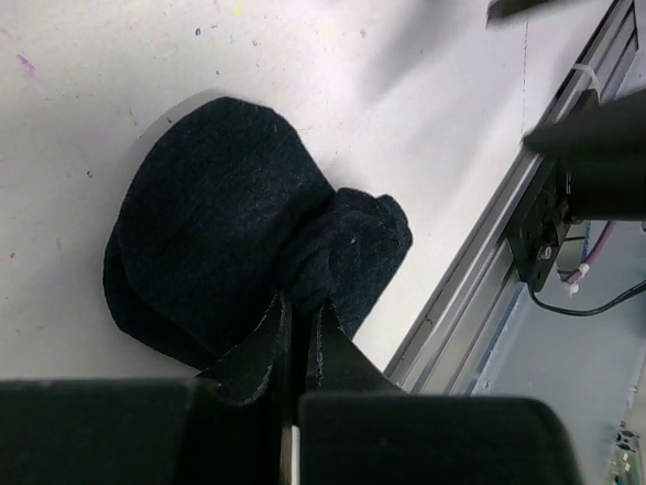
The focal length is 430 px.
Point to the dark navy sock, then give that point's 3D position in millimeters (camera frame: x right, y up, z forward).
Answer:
(210,235), at (-35, 2, 135)

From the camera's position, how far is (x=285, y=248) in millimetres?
149

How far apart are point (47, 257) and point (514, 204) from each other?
287mm

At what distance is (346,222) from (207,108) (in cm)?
5.8

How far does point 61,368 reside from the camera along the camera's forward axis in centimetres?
11.8

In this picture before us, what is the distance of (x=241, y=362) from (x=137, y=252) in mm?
55

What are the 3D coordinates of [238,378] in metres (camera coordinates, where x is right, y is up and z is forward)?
(-0.015, -0.025, 0.078)

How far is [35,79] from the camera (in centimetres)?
11.0

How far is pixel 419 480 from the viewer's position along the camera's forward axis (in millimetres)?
29

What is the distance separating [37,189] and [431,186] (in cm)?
18.5

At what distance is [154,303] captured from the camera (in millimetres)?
125

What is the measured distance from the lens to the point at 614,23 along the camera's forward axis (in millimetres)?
451

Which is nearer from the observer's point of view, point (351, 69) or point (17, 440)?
point (17, 440)

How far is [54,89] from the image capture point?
113mm

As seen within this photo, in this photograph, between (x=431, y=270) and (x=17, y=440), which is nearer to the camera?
(x=17, y=440)

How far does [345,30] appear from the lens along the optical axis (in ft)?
0.605

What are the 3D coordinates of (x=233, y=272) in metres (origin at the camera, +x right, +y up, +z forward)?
(-0.029, -0.010, 0.140)

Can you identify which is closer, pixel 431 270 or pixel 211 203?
pixel 211 203
